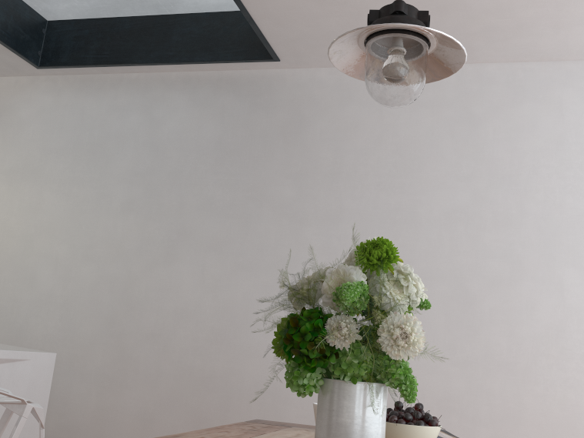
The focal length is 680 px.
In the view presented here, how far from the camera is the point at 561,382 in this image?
3.06 m

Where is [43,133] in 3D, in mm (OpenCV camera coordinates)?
(-1497, -516, 4146)

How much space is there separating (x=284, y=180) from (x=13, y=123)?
5.91ft

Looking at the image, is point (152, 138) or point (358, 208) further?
point (152, 138)

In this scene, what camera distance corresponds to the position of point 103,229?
3.88 meters

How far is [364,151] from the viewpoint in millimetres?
3560

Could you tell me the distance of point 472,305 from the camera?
3.24 metres

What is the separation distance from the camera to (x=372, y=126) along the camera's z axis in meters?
3.58

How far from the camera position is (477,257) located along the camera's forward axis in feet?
10.8

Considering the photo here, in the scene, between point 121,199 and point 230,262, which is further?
point 121,199

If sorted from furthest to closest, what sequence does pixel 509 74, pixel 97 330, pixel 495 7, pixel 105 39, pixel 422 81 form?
pixel 105 39 → pixel 97 330 → pixel 509 74 → pixel 495 7 → pixel 422 81

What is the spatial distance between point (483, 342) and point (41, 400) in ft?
6.68

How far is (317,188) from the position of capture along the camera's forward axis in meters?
3.59

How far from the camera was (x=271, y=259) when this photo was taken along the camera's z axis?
357cm

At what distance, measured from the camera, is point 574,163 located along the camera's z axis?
128 inches

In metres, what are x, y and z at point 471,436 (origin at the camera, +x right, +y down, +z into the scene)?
(0.82, 0.99, 3.12)

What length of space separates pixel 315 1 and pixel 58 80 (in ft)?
6.33

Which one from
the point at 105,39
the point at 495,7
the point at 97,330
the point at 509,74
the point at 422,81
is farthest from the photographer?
the point at 105,39

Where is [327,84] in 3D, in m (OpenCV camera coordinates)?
(0.19, -0.74, 3.70)

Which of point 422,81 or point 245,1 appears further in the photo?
point 245,1

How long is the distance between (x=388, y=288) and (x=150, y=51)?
9.99 feet

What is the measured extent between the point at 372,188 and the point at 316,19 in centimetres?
89

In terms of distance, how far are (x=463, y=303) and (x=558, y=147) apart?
35.3 inches
